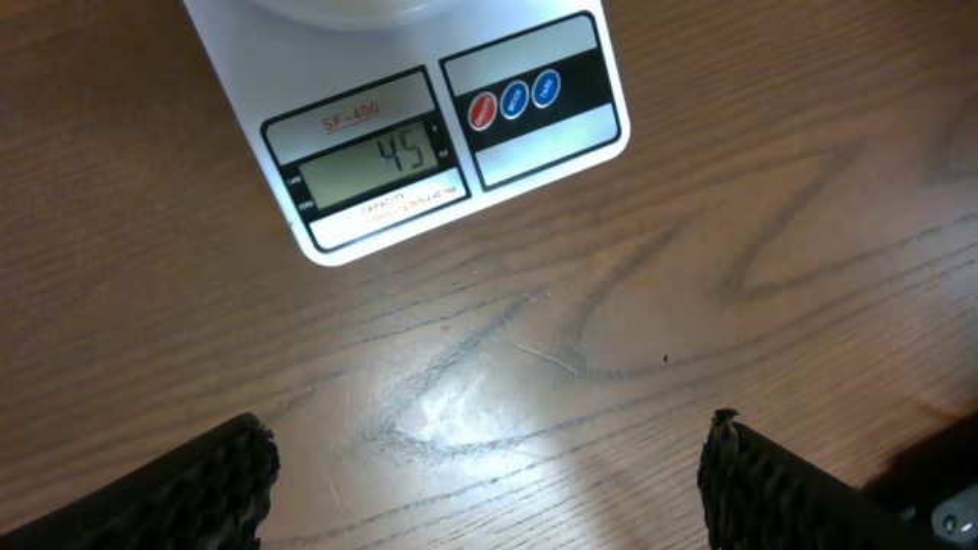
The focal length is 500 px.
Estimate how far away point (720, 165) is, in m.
0.248
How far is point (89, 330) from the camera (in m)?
0.202
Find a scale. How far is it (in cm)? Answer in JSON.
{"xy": [416, 119], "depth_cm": 19.7}
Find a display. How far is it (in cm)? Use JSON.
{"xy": [391, 158], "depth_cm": 19.8}
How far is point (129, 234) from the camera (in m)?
0.200
